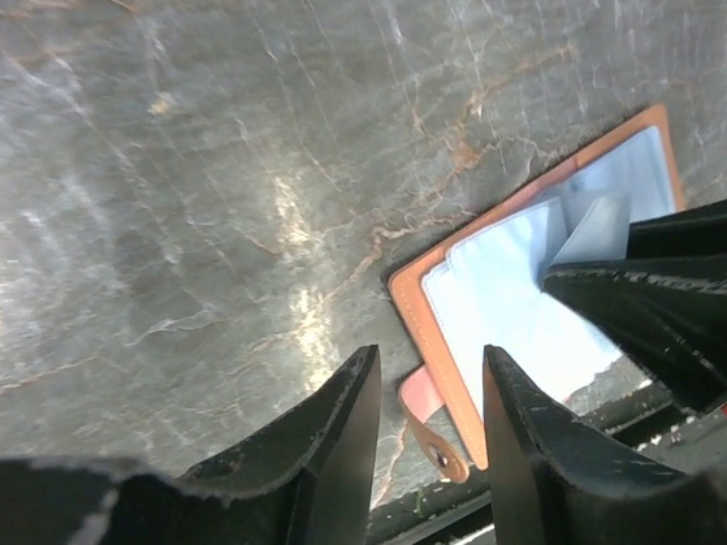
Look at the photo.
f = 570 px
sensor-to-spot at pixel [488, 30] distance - 0.21 m
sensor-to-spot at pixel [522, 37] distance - 0.22 m
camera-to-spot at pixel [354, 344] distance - 0.21 m
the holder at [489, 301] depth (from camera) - 0.22 m
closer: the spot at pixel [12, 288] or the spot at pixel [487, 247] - the spot at pixel [12, 288]
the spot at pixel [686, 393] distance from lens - 0.20 m
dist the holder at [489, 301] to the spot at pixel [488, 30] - 0.10 m
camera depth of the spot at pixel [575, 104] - 0.23 m
